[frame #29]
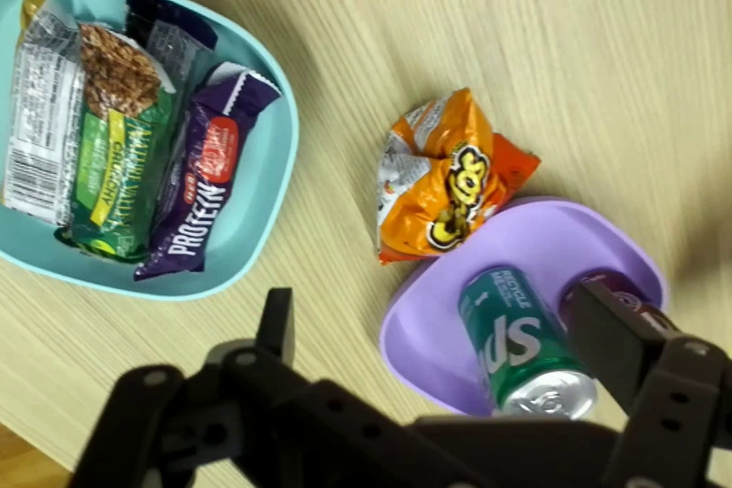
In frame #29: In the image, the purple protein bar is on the left.
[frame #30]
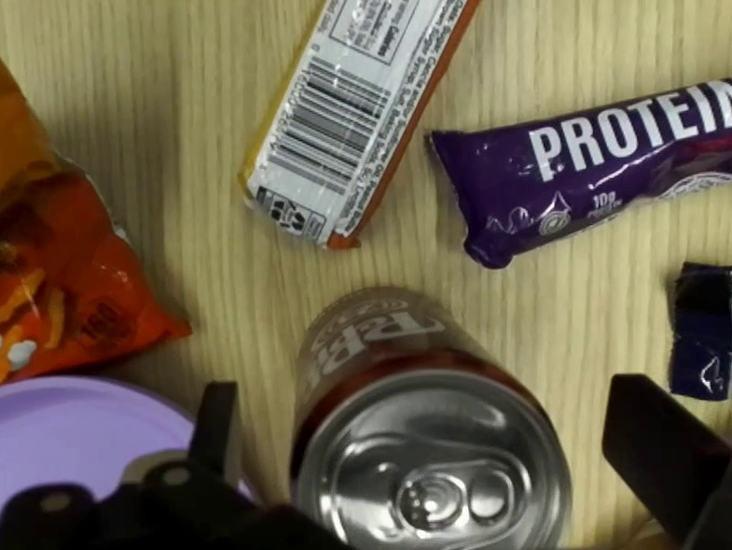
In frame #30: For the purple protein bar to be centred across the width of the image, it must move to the left.
